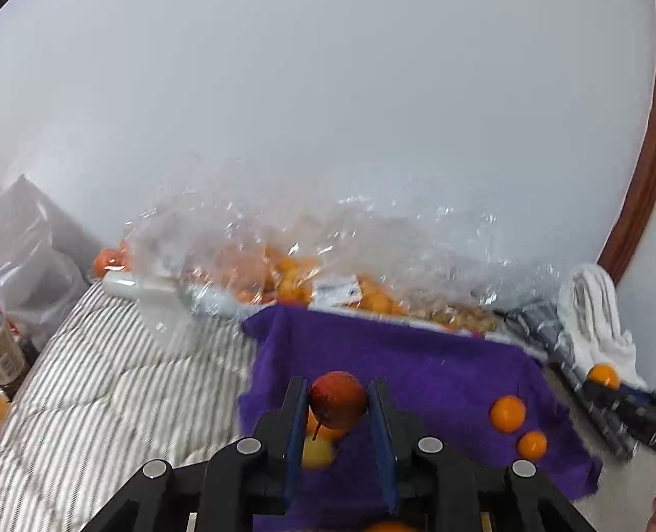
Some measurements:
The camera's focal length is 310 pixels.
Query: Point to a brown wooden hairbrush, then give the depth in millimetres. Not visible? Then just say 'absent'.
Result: absent
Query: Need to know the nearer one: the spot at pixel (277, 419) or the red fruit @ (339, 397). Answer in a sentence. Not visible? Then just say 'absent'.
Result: The nearer one is the spot at pixel (277, 419).
